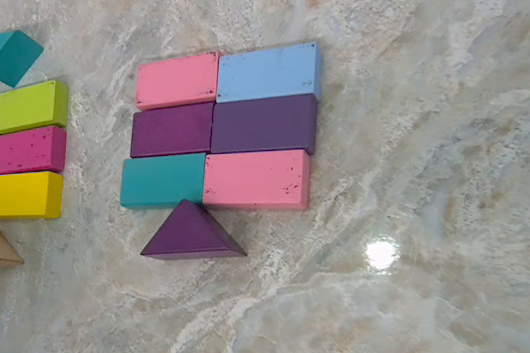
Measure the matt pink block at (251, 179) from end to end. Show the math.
True size ~ 6.3 cm
Edge pixels: (204, 179), (309, 179)
Size in the image = 309 - 204 = 105 px
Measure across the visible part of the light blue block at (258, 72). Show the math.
True size ~ 6.3 cm
Edge pixels: (218, 74), (319, 70)
Size in the image = sqrt((319 - 218)**2 + (74 - 70)**2) = 101 px
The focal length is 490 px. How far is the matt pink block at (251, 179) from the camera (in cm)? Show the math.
Distance = focal length * true size / size in the image = 490 * 6.3 / 105 = 29.4 cm
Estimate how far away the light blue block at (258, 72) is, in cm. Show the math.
Distance = focal length * true size / size in the image = 490 * 6.3 / 101 = 30.6 cm
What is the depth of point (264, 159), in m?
0.281
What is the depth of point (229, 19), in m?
0.324
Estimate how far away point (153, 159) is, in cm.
31.5
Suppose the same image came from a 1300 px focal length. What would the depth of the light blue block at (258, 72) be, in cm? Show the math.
Distance = focal length * true size / size in the image = 1300 * 6.3 / 101 = 81.1 cm
